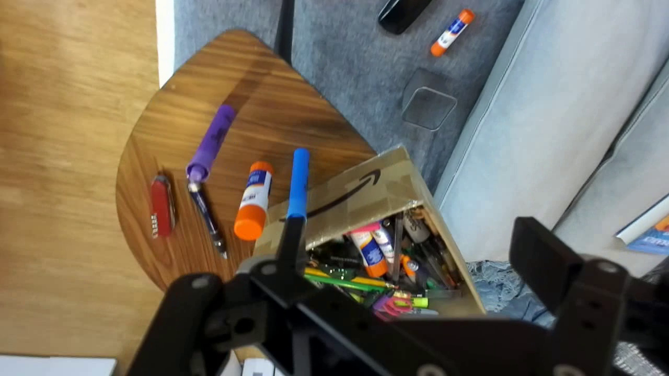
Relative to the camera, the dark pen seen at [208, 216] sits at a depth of 18.6 inches.
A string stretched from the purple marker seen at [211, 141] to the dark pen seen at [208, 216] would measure 6.3 inches.
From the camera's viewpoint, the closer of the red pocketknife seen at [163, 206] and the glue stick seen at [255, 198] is the glue stick.
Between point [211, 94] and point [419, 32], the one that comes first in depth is point [211, 94].
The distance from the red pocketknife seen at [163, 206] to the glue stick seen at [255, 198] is 5.8 inches.
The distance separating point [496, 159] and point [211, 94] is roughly 24.7 inches.
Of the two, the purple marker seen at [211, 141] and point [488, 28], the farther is point [488, 28].
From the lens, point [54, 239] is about 64.5 inches away.
